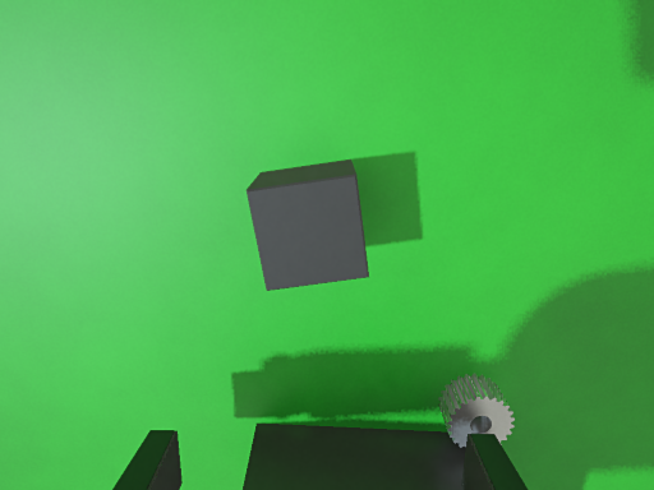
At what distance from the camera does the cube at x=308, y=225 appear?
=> 114 millimetres
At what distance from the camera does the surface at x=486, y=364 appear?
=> 158 millimetres
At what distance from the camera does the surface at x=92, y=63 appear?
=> 128 millimetres
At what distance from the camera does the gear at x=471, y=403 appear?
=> 148 millimetres
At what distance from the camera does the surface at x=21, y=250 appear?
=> 145 millimetres
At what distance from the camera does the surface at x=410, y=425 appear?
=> 166 millimetres
